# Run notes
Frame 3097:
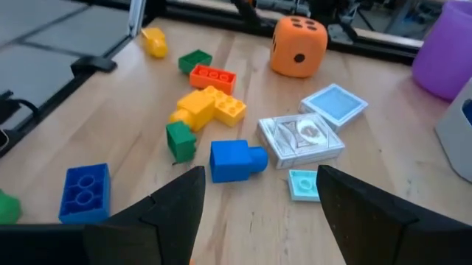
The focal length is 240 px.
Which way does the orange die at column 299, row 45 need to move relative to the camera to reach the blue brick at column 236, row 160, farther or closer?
closer
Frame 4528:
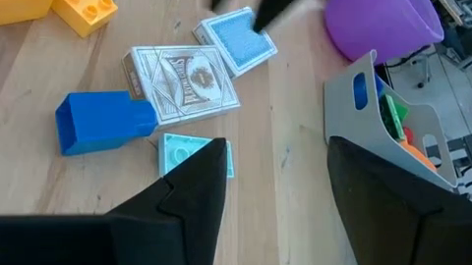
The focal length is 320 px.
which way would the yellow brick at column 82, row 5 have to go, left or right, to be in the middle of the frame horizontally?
right
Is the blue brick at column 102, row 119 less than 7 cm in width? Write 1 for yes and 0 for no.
1
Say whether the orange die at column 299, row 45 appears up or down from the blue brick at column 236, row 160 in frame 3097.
up
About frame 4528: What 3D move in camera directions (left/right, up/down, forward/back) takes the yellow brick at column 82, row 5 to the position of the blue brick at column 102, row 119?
right: 3.1 cm / down: 8.0 cm / back: 3.6 cm
